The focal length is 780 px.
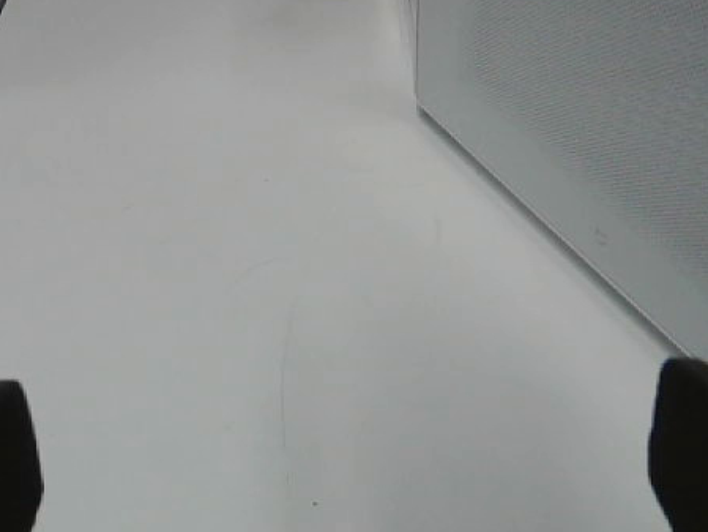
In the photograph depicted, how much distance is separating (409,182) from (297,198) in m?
0.07

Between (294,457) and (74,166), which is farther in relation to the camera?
(74,166)

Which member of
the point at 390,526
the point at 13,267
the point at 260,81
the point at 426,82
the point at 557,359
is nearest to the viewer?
the point at 390,526

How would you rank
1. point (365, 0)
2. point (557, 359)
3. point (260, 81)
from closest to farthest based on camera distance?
point (557, 359) → point (260, 81) → point (365, 0)

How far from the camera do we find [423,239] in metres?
0.48

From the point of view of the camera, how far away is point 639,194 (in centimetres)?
38.0

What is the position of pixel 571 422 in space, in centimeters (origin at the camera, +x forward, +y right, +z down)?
(39.7, 11.0, 7.9)

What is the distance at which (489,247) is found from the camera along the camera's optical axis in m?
0.47

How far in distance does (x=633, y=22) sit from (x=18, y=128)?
0.43 metres

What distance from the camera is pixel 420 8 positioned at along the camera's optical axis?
479mm

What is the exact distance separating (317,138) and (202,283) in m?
0.14

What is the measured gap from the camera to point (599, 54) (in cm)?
36.0

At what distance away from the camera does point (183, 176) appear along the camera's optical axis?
1.719 ft

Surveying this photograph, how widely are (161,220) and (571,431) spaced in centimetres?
27.9

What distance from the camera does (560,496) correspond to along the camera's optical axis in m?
0.37

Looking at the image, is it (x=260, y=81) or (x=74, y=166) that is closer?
(x=74, y=166)

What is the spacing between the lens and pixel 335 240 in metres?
0.48

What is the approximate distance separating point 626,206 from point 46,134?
398 mm

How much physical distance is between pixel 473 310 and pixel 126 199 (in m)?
0.24

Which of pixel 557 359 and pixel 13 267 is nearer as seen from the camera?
pixel 557 359

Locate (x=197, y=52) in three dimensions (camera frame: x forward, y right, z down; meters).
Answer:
(0.608, -0.123, -0.167)

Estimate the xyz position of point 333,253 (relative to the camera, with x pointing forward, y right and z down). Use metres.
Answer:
(0.474, -0.013, -0.008)

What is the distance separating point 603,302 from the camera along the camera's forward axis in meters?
0.44
